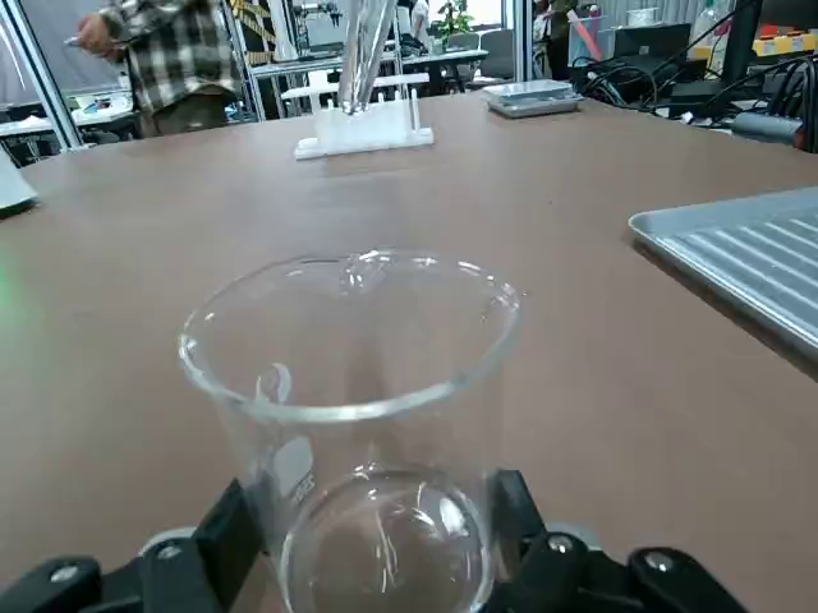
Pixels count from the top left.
How far sideways must you move the gripper to be aligned with the ribbed tray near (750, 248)? Right: 24.1 cm
Does the TCP fall short of the ribbed tray after 40 cm along its heading? No
Is the ribbed tray higher or lower than the gripper's aim point in the wrist camera, and by what distance? Up: 7.4 cm
